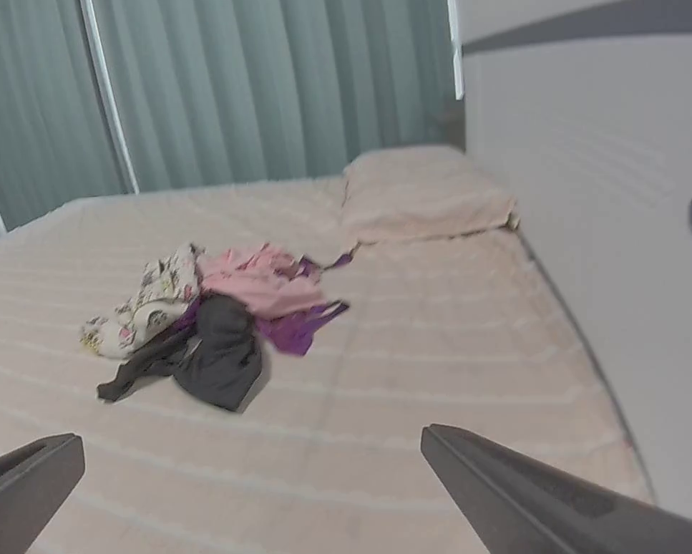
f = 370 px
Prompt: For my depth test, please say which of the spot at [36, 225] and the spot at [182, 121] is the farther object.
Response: the spot at [182, 121]

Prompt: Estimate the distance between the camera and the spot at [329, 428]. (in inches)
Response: 17.7 inches

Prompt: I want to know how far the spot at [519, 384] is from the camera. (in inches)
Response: 19.4 inches

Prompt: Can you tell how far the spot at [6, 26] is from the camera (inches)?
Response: 54.8 inches

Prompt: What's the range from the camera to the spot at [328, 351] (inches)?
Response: 22.8 inches

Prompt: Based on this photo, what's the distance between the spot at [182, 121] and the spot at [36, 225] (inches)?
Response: 37.1 inches

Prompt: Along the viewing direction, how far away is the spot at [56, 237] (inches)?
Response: 45.3 inches

